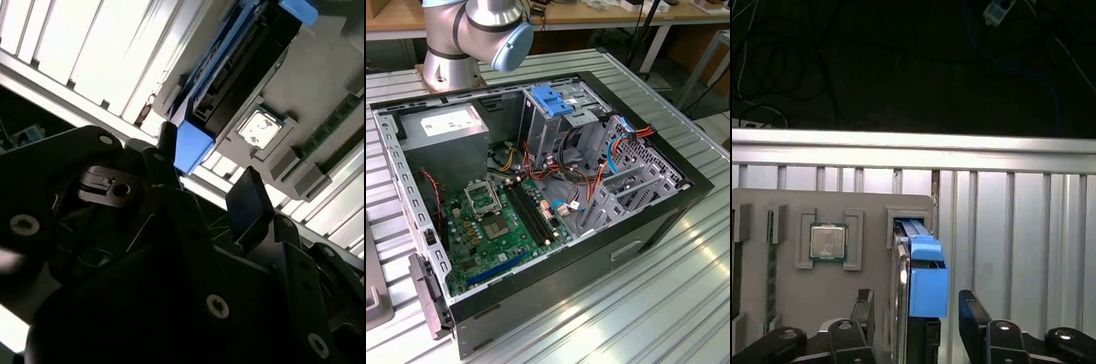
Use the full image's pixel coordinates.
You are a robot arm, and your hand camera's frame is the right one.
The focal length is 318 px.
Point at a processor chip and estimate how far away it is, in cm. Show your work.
Position in the image: (827, 242)
Opposite edges: (809, 241), (846, 243)
Size in the image = √((846 - 809)² + (243 - 241)²) = 37 px
Physical size ≈ 3.6 cm
Distance from the camera = focal length · physical size / size in the image = 318 · 3.6 / 37 = 30.9 cm
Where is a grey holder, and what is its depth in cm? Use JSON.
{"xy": [869, 208], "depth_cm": 31.9}
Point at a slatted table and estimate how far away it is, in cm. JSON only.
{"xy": [1041, 224], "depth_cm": 33.5}
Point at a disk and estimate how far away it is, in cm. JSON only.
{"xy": [921, 281], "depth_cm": 17.0}
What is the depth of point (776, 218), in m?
0.29
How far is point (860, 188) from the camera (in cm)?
32.9
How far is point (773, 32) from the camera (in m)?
1.15
